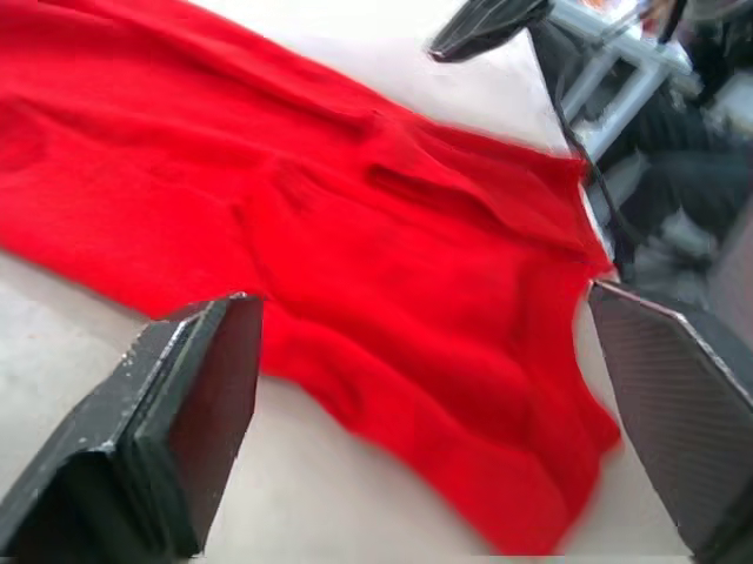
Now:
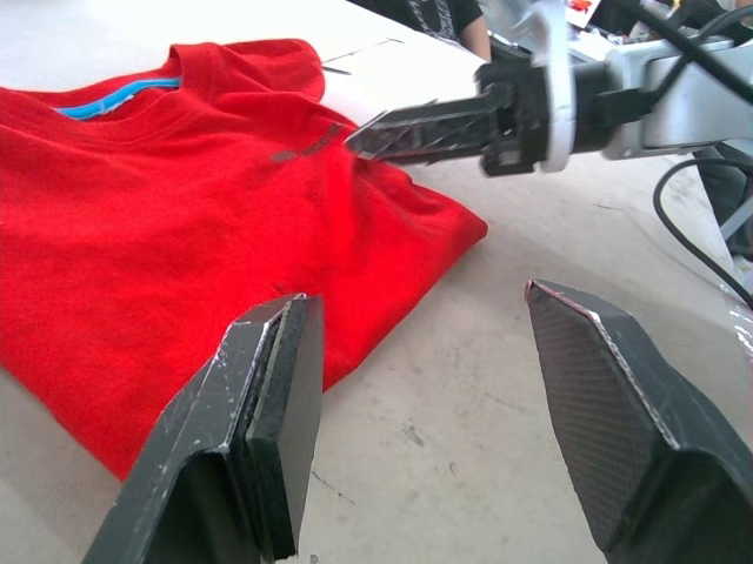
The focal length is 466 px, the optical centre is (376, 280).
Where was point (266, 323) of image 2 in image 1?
on the gripper
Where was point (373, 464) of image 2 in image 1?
hidden
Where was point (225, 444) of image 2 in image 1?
on the gripper
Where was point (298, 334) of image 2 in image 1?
on the gripper
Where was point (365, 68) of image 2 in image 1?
out of view
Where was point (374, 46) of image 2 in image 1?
out of view
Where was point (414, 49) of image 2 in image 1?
out of view
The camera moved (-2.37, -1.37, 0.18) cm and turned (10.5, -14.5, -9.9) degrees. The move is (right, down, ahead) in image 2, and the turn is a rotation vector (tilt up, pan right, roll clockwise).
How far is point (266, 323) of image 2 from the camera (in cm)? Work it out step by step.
Match in image 1: it moves with the camera, so can't triangulate
Depth by eye ≈ 7.2 cm
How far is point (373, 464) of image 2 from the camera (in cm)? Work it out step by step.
Match in image 1: hidden, so can't triangulate
Depth by eye ≈ 15.0 cm
